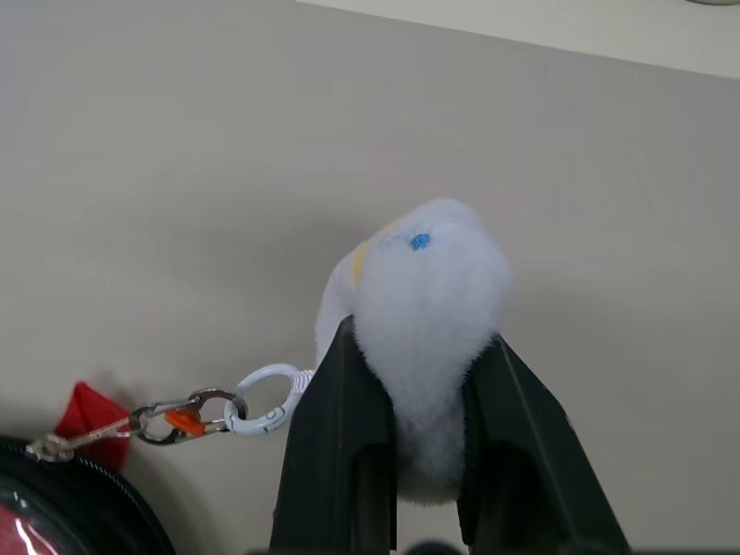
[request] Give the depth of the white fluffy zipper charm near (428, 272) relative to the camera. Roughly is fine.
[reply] 0.07 m, roughly.
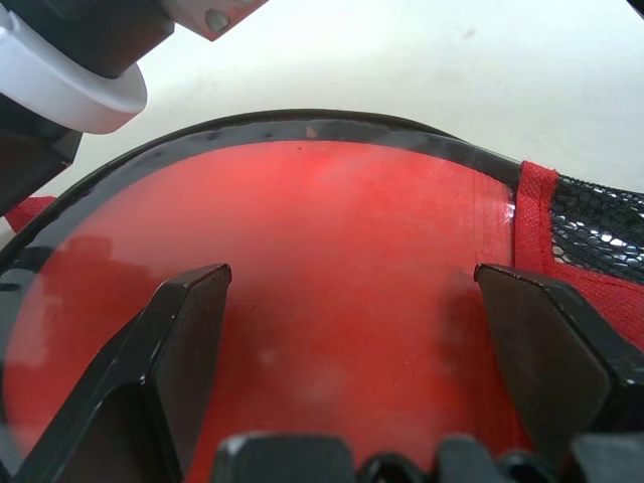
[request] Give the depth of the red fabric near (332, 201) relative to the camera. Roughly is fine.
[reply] 0.13 m, roughly.
